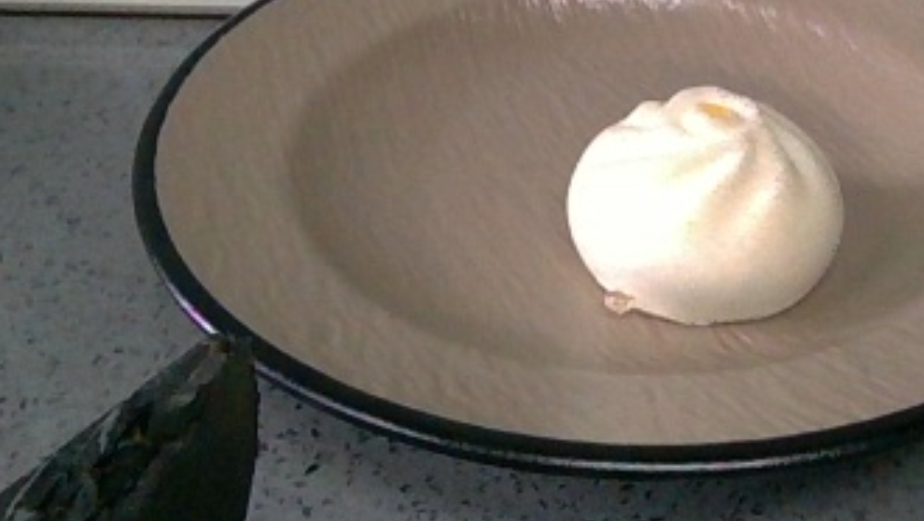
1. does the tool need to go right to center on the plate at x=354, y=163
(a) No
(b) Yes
a
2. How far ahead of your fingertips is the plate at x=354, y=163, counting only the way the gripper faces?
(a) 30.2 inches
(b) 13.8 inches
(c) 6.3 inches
c
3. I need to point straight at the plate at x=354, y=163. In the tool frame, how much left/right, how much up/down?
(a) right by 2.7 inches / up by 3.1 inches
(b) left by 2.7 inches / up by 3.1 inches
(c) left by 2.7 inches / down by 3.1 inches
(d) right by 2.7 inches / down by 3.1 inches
c
